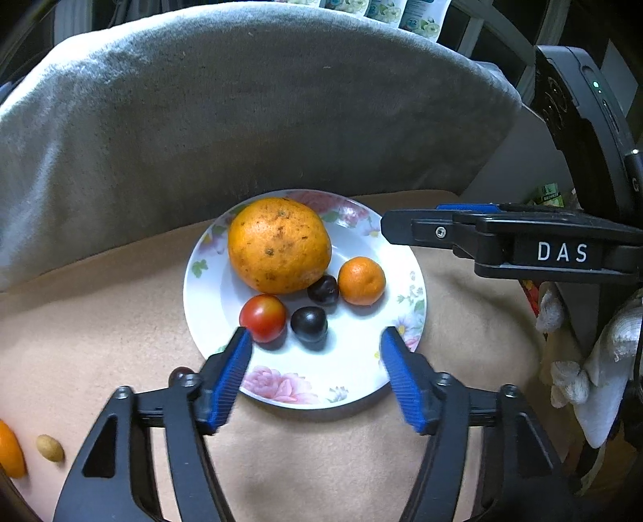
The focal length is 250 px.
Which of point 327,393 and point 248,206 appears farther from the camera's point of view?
point 248,206

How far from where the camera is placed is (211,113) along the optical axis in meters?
0.126

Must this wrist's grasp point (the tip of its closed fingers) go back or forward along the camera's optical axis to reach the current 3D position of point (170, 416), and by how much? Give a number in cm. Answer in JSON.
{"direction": "back", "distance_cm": 7.7}

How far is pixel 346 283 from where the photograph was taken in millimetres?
179

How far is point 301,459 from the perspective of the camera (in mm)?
132

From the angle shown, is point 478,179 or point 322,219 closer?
point 322,219

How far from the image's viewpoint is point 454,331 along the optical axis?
7.94 inches

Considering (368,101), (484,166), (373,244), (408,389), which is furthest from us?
(484,166)

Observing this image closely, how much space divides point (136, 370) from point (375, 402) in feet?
0.606

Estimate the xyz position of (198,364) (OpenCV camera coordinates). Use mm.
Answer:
(-86, 71, 156)

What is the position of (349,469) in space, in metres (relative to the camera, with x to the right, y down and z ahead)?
(0.024, 0.144, 0.131)

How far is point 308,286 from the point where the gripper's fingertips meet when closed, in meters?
0.056

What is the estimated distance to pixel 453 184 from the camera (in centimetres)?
29.4

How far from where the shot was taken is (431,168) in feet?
0.826

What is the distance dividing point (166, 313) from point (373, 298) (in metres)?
0.164

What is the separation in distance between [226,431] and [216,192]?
180 millimetres

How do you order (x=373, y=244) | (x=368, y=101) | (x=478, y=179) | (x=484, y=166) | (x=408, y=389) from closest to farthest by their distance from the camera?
(x=408, y=389), (x=368, y=101), (x=373, y=244), (x=484, y=166), (x=478, y=179)

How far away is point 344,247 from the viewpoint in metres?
0.217

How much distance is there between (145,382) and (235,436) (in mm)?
79

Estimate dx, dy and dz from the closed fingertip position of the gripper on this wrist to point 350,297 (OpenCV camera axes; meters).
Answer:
(0.025, -0.012, 0.051)

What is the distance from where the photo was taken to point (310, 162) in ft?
0.646

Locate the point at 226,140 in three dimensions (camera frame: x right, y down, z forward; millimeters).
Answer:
(-62, -88, 147)

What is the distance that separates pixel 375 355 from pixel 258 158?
16.8 centimetres

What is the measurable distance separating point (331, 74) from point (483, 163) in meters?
0.258

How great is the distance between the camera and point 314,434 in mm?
144

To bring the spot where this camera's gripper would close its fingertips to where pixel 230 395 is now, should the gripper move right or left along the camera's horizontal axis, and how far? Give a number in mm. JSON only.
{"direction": "left", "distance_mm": 31}

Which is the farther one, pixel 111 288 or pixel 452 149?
pixel 452 149
